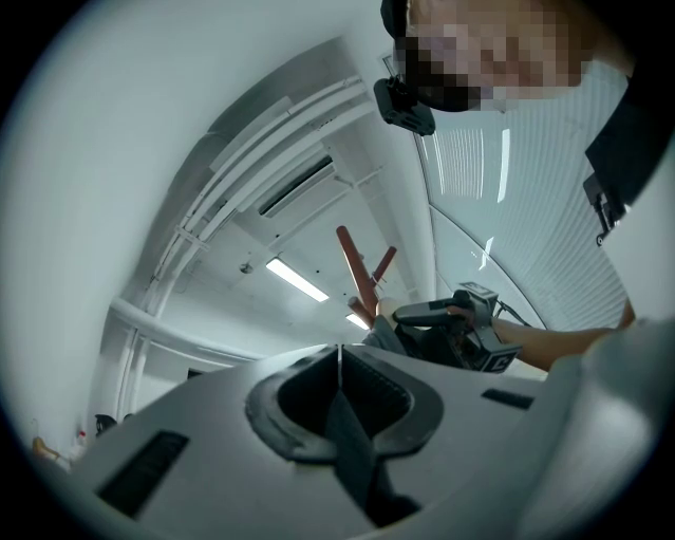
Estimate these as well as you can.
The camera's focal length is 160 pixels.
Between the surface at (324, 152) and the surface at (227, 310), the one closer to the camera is the surface at (324, 152).
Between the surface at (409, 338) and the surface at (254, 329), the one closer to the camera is the surface at (409, 338).
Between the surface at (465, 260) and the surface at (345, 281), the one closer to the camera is the surface at (465, 260).
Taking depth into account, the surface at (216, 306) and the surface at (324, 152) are 2.34 m apart.
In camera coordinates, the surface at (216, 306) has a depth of 1.92 m.
